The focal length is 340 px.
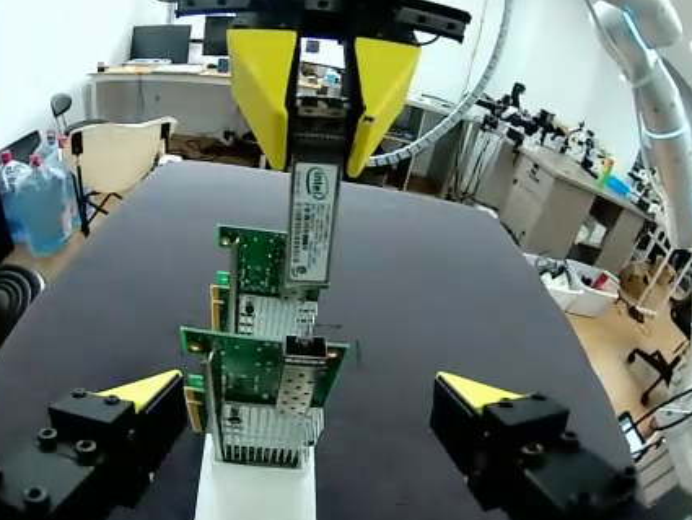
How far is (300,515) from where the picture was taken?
179mm

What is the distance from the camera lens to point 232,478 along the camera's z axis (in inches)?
7.33

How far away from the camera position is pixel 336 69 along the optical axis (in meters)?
2.288

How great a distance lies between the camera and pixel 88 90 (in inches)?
73.88

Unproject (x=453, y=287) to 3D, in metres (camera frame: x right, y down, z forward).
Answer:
(0.145, 0.037, 0.445)

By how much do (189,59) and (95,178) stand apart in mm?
1961

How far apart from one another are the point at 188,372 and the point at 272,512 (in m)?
0.138

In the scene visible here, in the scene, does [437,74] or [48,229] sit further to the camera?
[437,74]

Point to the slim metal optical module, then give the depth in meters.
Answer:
[313, 204], 0.120 meters

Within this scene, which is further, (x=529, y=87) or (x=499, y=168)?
(x=529, y=87)

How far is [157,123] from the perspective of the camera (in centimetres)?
113.1

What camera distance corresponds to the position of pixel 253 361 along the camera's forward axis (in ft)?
0.433

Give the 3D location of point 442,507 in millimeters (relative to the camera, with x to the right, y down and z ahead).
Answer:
(80, 189, 206)

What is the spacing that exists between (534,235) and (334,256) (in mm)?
1755

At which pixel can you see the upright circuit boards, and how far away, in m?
(259,367), 0.135 m

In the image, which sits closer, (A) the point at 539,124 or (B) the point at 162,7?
(A) the point at 539,124

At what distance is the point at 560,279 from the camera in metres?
1.739

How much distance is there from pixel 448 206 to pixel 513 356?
1.276 ft

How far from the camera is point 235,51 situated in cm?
11.4
